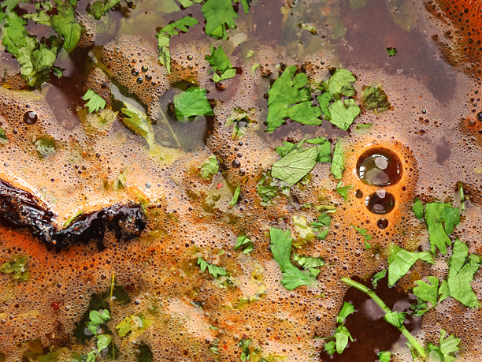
how far is the spot at pixel (153, 149) from the chopped coriander garnish near (389, 316) in real life
Answer:
About 7.4cm.
what is distance of the spot at pixel (153, 149) to the camera
Answer:
About 25.2cm.
Could you work out the distance between the spot at pixel (420, 151) and the spot at pixel (169, 76)?
Answer:
About 6.6cm.
Could you estimate how far the chopped coriander garnish near (389, 316) is from the camera?
Answer:
About 24.7cm.
Guess how far the spot at pixel (169, 76) is from the lens.
Answer:
About 25.0cm.
